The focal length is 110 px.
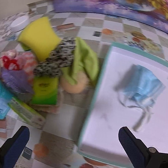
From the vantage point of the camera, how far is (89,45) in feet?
0.869

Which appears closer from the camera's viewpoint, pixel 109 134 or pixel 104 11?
pixel 109 134

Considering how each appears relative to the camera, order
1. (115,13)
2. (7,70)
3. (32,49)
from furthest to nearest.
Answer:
(115,13)
(32,49)
(7,70)

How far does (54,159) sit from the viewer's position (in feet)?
0.488

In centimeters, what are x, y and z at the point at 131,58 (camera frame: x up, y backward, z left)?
(6.2, -23.6, -11.4)

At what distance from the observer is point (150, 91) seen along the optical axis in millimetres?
177

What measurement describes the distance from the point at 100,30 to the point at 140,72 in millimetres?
180

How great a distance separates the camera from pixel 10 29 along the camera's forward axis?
36.5cm

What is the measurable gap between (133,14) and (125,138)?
0.416 meters

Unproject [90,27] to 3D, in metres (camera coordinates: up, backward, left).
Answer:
(0.177, -0.302, -0.025)

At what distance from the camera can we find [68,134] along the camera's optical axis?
0.562 ft

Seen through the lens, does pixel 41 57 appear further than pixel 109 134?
Yes

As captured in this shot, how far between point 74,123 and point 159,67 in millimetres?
241

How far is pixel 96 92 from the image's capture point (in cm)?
17.7

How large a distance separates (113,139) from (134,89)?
9.1cm

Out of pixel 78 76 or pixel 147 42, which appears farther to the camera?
pixel 147 42

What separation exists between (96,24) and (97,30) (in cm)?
3.6

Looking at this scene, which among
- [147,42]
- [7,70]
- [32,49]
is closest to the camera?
[7,70]

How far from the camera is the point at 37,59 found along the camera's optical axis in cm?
21.5

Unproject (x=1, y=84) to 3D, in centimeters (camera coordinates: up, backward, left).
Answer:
(0.4, -15.5, 15.1)

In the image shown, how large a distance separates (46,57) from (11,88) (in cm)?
9.5

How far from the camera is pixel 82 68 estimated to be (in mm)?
214

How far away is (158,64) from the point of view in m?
0.216
